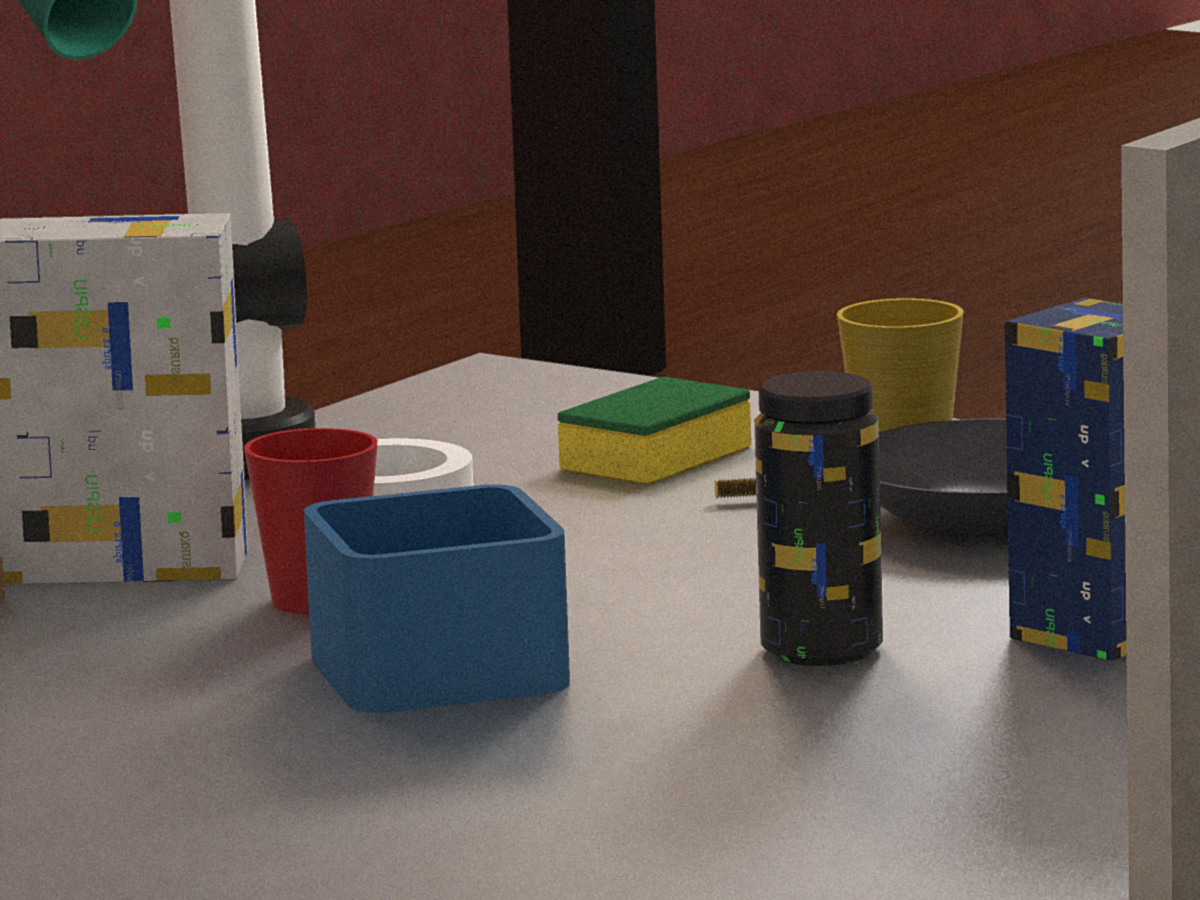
what is distance of the jar at (x=818, y=518) to the camera
Options: 2.96m | 1.84m | 1.15m | 0.72m
Answer:
2.96m
depth from camera for the point at (x=689, y=511)
Options: 3.30m | 1.58m
Answer:
3.30m
Could you estimate how far the point at (x=903, y=315) is from the camera?
Options: 1.97m | 3.39m
Answer:
3.39m
